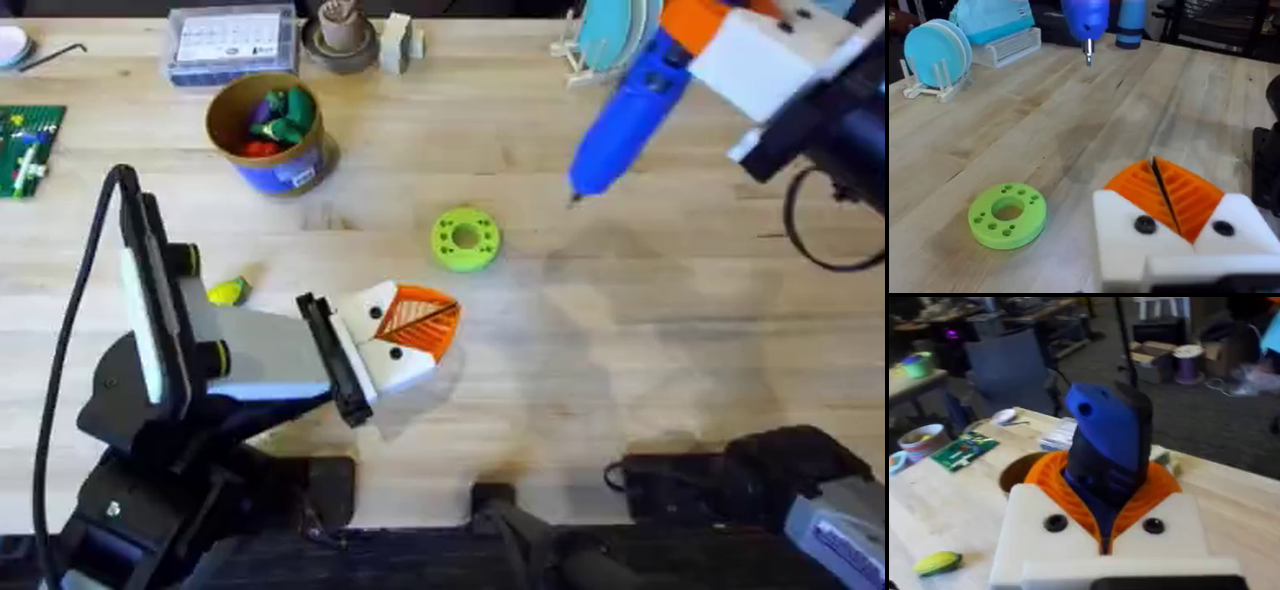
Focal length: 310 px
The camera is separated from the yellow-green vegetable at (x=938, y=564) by 1.9 feet.
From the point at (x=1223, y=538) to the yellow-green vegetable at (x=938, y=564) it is 1.6 feet.
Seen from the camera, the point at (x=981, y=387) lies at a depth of 6.6 feet.
